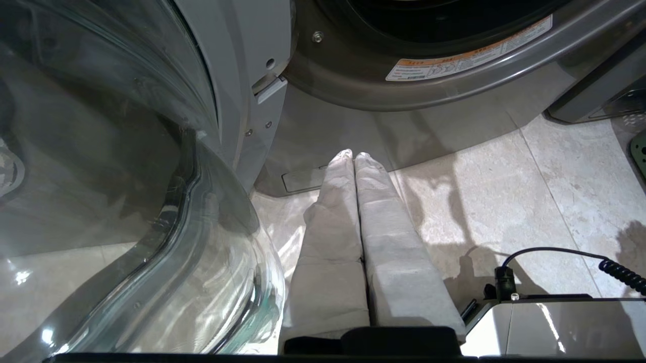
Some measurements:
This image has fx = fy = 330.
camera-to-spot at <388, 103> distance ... 45.3 cm
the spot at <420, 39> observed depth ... 40.3 cm
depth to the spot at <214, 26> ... 16.9 cm
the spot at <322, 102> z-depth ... 39.9 cm
